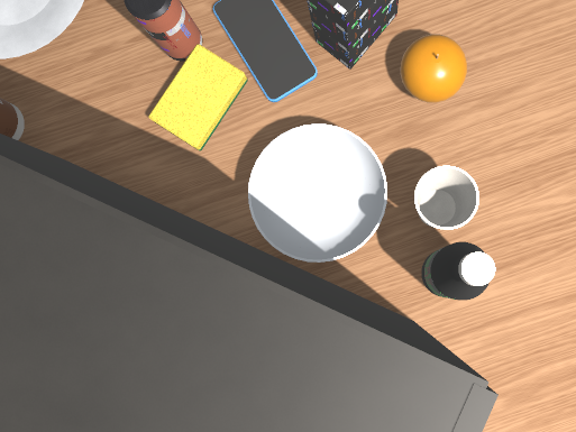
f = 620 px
- The box @ column 353, row 2 vs the phone @ column 265, row 40: is the first one nearer the camera?
= Yep
- Camera-to-point column 26, row 277 range in cm? Leave out the unit.
= 31.7
- Estimate the camera's range to point column 20, row 334. Answer in cm. Leave out the unit.
= 31.5
